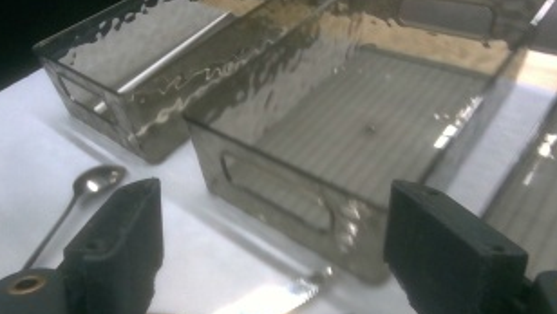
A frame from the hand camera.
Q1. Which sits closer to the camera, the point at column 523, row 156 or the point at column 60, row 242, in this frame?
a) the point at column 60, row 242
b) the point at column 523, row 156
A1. b

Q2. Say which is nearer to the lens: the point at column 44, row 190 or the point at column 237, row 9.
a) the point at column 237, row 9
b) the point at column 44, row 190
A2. b

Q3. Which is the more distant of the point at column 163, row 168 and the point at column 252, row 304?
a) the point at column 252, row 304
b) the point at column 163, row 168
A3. b

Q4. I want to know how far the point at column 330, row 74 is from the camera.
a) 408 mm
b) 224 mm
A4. a

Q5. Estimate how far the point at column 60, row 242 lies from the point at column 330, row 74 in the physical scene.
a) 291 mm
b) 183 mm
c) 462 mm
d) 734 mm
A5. a

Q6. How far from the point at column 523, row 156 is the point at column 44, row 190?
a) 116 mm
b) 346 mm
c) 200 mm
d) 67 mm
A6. b

